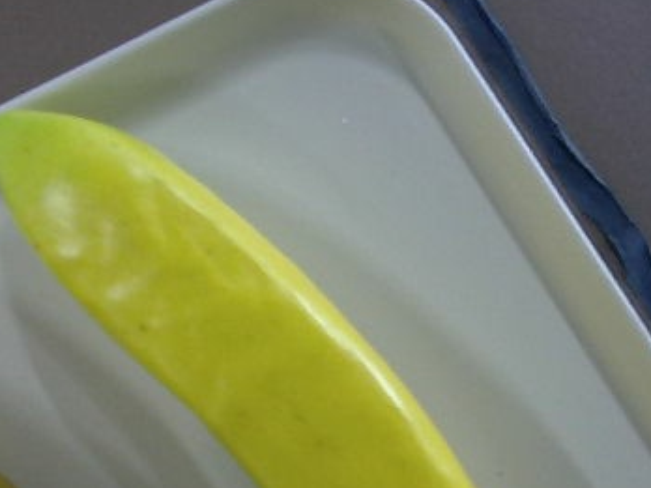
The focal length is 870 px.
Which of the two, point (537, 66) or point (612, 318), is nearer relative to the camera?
point (612, 318)

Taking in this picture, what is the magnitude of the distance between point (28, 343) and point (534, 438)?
0.367 feet

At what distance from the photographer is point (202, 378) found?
159 mm

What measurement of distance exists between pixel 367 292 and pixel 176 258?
5.0cm

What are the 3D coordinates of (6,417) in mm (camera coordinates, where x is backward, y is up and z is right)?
(-189, -37, -68)

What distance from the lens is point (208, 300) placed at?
0.160 m

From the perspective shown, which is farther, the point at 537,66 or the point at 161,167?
the point at 537,66

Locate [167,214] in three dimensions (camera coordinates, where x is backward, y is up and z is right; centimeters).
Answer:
(-16.4, 0.5, -2.9)

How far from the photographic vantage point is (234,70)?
20.8 centimetres

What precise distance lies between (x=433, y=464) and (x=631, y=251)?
0.264 ft

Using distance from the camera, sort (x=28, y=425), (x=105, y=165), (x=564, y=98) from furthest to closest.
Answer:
1. (x=564, y=98)
2. (x=28, y=425)
3. (x=105, y=165)

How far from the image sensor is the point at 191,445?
187 millimetres

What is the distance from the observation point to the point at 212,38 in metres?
0.205

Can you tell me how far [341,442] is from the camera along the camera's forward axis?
0.154 metres

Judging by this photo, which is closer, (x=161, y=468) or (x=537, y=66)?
(x=161, y=468)

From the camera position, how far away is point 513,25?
0.215m

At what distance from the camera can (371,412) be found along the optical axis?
155 mm

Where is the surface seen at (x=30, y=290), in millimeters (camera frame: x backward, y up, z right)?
(-196, -10, -64)

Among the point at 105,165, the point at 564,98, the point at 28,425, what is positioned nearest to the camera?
the point at 105,165

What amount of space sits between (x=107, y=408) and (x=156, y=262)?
0.044 metres

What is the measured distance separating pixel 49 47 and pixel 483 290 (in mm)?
117

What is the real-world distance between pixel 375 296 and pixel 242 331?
4.5cm

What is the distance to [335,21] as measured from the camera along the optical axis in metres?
0.208
